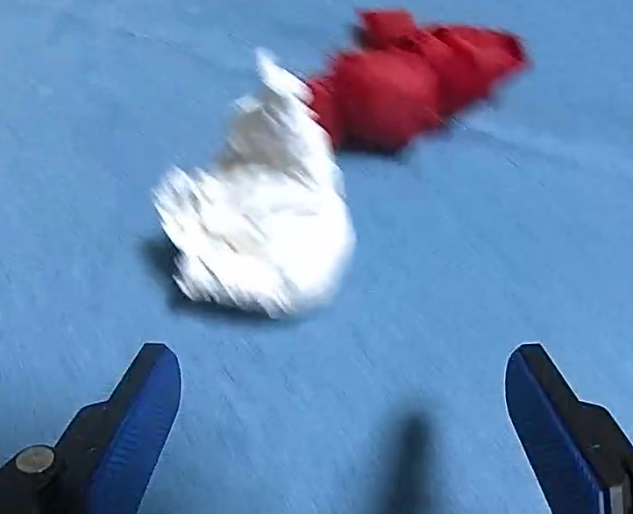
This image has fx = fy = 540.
Estimate the distance between the camera and the crumpled white tissue located at [257, 206]. [centimetres] Digits only.
=> 15.7
what depth is the spot at [460, 71] at
[centimetres] Digits only.
=> 20.3
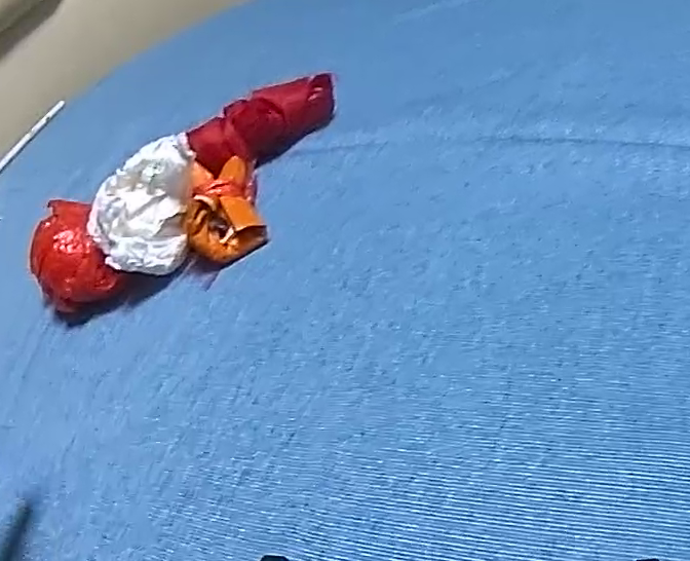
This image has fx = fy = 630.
Estimate the distance between the camera and the spot at [292, 347]. [centimetres] Digits only.
=> 24.3
what depth is the spot at [161, 126] at
[centimetres] Digits only.
=> 49.0
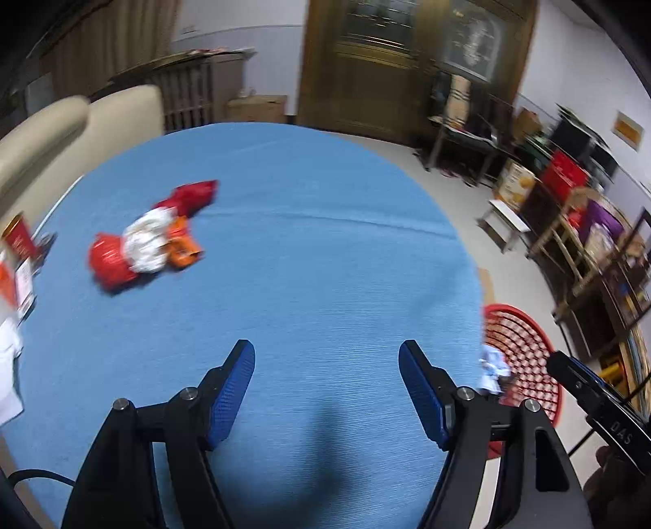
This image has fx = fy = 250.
Estimate the distance between the camera and the round blue-clothed table located at [309, 243]. [centimetres] Digits only.
=> 27.7
what depth is the spot at [481, 206] at
[centimetres] Digits only.
=> 171.2
